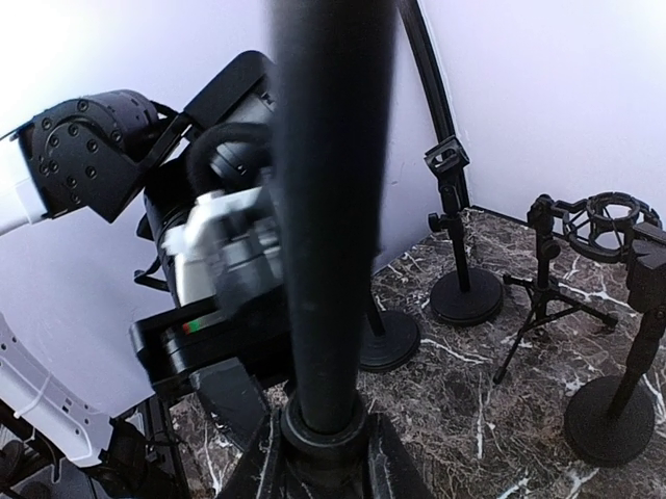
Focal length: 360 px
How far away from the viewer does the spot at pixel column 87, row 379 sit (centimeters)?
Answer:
About 50.8 centimeters
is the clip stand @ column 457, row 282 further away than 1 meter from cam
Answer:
No
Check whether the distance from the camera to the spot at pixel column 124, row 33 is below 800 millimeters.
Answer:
Yes
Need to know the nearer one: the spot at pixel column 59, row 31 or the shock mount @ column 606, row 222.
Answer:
The shock mount @ column 606, row 222
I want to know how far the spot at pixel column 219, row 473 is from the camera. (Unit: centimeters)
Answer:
About 40.1 centimeters
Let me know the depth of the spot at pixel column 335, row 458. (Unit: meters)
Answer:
About 0.070 meters
